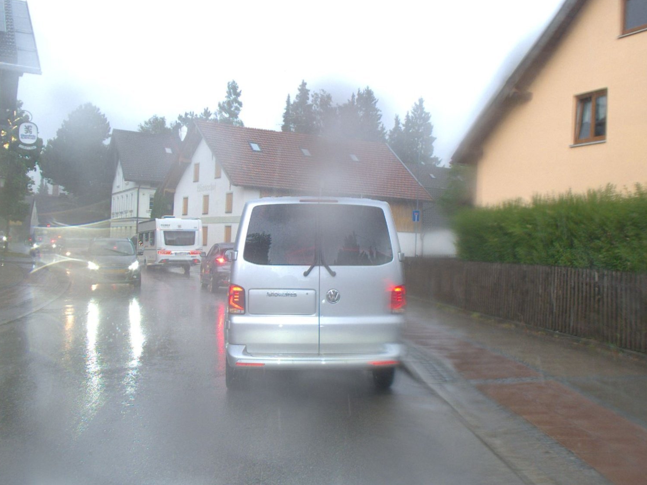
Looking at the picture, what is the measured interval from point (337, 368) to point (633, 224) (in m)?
5.31

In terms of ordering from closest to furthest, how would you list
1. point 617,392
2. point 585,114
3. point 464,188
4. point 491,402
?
point 491,402 → point 617,392 → point 585,114 → point 464,188

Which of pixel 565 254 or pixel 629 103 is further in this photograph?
pixel 629 103

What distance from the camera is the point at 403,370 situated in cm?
663

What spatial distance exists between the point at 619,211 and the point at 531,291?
99.1 inches

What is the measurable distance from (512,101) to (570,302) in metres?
9.71

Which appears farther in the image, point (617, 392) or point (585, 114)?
point (585, 114)

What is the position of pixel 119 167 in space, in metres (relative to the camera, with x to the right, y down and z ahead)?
(-22.22, -7.76, 76.04)

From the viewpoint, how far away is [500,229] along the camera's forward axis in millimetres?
13864

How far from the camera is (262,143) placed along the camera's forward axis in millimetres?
49076

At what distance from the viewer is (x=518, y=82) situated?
18977 mm

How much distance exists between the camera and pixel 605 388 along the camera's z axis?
711cm

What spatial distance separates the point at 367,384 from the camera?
654 cm

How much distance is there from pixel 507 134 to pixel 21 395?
15.8 meters

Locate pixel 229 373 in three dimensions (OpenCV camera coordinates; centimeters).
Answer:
(-86, 115, 645)

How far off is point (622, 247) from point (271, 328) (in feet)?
18.4

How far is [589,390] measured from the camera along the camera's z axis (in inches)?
281

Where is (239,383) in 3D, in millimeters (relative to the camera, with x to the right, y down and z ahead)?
(-775, 1243, 6460)

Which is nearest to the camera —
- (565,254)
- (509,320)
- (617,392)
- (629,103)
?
(617,392)

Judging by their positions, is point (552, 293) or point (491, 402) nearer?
point (491, 402)

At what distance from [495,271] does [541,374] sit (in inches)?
233

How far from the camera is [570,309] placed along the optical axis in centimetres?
1112

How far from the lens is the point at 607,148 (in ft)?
54.5
